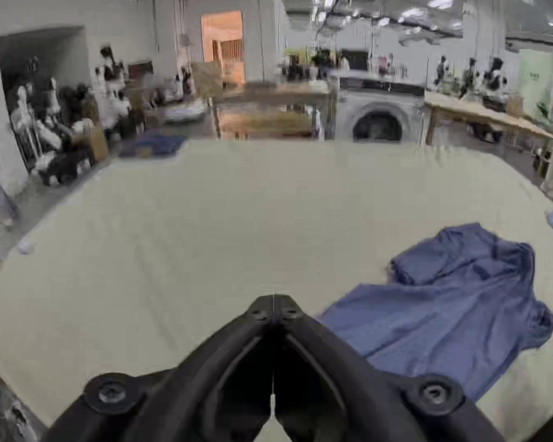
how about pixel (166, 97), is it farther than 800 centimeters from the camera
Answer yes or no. no
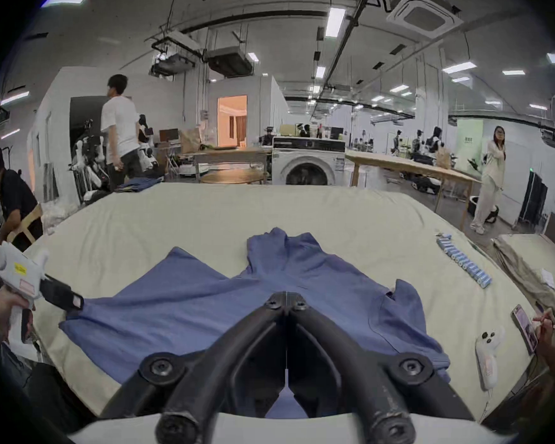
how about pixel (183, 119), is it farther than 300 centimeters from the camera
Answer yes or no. yes
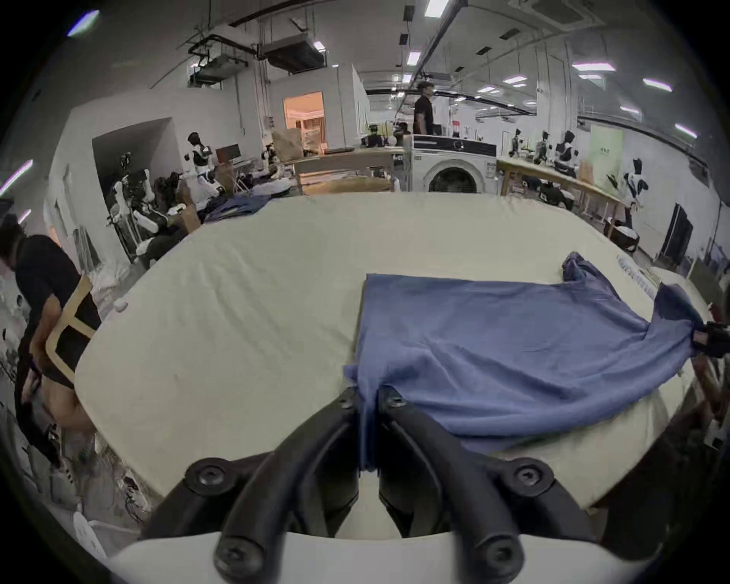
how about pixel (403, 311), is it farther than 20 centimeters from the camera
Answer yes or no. yes
